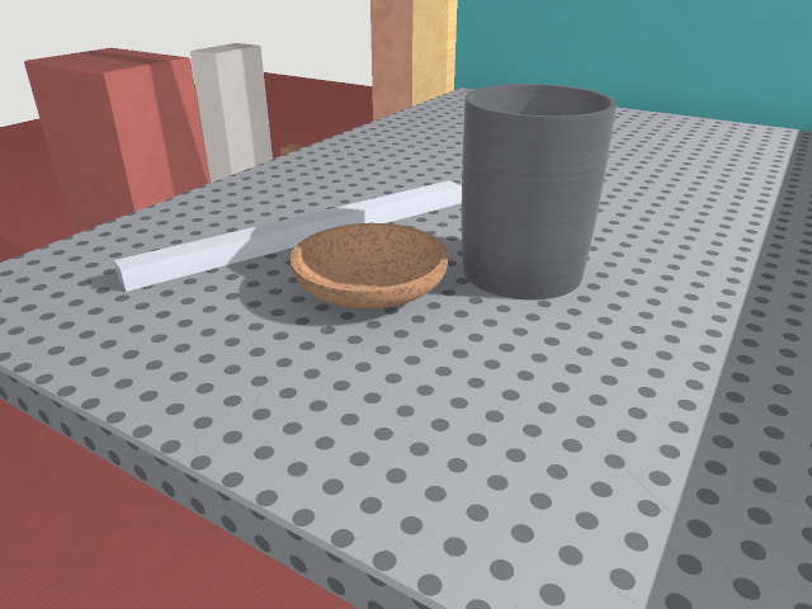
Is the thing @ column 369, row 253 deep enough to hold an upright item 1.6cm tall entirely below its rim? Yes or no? yes
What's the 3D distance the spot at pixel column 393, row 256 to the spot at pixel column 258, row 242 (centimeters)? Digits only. 10.4
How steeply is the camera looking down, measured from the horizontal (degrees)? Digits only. 30
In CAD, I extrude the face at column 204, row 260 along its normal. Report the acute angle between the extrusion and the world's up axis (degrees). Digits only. 90
